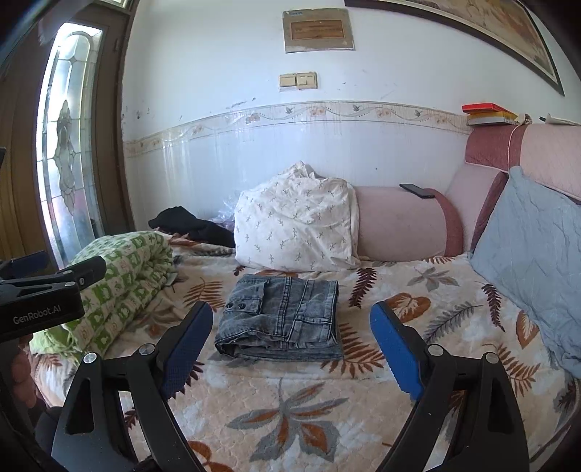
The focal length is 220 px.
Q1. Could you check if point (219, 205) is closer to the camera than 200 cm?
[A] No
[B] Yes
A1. [B] Yes

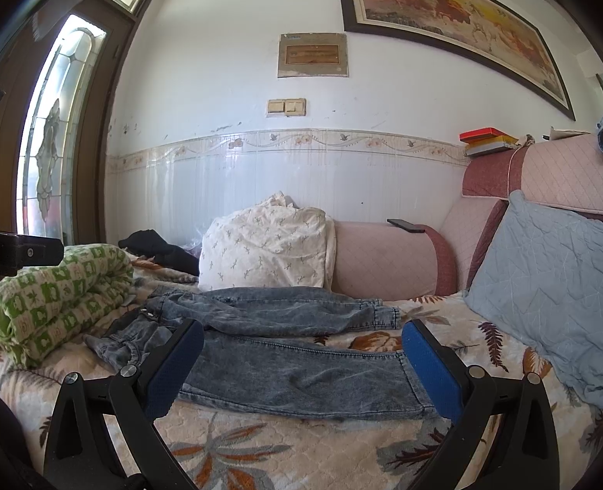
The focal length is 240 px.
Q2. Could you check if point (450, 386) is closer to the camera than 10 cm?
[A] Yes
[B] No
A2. [A] Yes

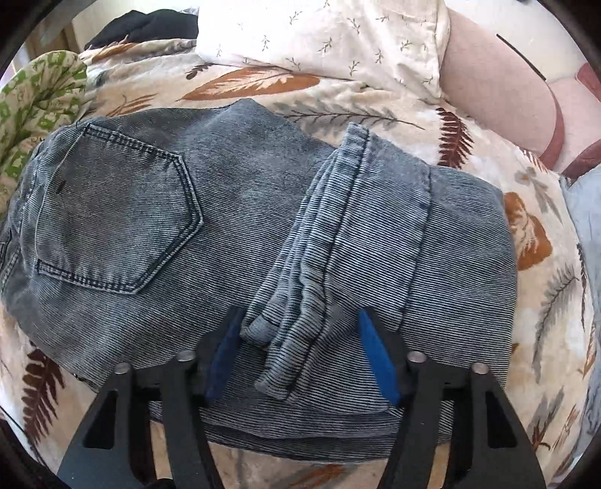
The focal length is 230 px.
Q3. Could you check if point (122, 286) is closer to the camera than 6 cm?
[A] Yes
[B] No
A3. [B] No

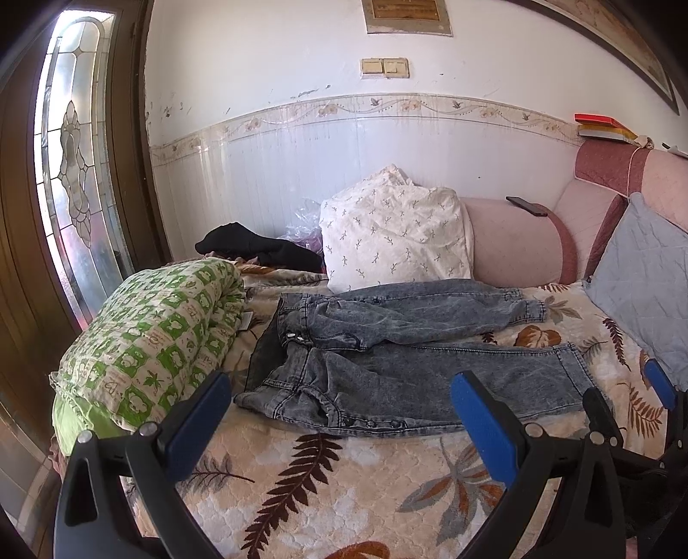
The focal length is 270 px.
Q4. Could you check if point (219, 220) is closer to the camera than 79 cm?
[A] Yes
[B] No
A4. [B] No

